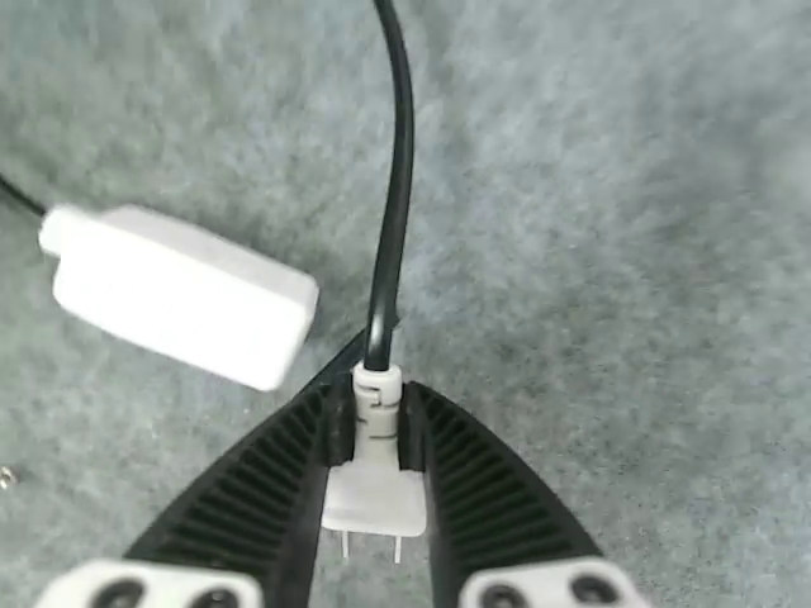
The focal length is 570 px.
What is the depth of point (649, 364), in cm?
17.8
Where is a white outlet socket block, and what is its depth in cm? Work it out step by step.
Pixel: (179, 295)
Edge pixels: (40, 237), (304, 337)
Span in the image = √((304 − 40)² + (337 − 237)²) = 282 px
True span ≈ 6.3 cm
Depth = focal length × true span / span in the image = 570 × 6.3 / 282 = 12.7 cm
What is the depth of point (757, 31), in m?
0.157
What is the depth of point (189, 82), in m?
0.134
